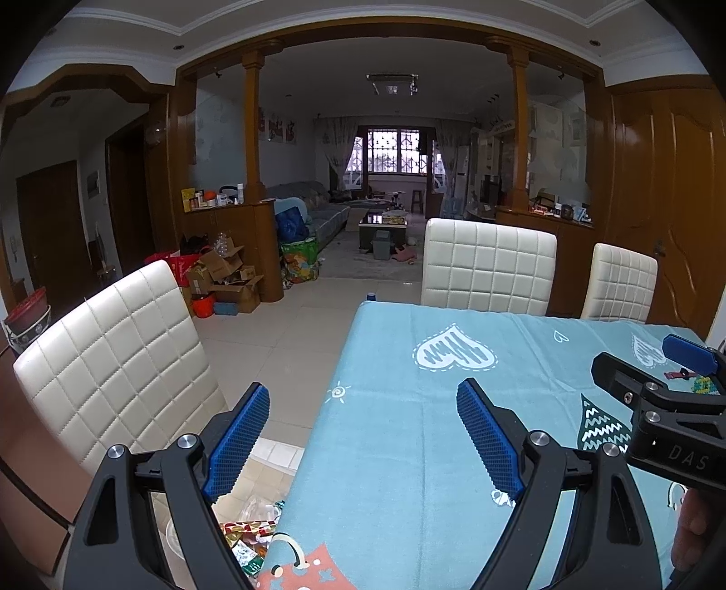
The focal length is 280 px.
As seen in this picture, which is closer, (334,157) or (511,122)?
(511,122)

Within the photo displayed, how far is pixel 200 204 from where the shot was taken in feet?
6.814

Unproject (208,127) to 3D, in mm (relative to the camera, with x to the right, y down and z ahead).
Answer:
(-1416, -1653, 1859)

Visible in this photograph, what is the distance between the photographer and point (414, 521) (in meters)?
0.239

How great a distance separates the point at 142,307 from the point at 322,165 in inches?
225.30

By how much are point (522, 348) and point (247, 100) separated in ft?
7.776

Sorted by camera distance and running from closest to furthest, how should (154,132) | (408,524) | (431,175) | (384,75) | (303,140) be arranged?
(408,524)
(154,132)
(384,75)
(303,140)
(431,175)

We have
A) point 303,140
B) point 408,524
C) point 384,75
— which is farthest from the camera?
point 303,140

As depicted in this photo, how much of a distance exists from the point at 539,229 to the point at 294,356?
1.948 metres

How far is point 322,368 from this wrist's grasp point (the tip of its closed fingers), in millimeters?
1523

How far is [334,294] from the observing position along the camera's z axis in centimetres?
245.6

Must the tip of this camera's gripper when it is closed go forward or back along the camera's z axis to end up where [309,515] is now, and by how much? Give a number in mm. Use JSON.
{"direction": "forward", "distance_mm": 115}

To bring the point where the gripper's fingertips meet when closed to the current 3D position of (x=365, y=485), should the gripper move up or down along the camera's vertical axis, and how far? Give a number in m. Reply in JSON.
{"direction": "down", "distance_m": 0.176}

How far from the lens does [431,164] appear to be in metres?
5.008

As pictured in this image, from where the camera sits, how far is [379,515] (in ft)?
0.813

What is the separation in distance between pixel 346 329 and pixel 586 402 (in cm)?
169.3

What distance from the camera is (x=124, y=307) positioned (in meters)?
0.352

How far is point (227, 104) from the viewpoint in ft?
6.049

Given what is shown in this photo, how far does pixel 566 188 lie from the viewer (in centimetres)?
174.6

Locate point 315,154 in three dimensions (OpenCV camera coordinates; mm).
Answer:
(-1001, -3210, 5109)

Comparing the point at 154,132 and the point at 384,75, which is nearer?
the point at 154,132

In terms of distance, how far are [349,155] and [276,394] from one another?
516.6 cm

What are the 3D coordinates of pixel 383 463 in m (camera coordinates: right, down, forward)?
(0.026, 0.195, 0.313)

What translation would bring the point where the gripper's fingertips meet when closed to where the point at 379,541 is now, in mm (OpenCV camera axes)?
(17, 212, 88)

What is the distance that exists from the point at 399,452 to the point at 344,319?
177.1 centimetres

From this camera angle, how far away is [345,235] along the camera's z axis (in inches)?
168.40
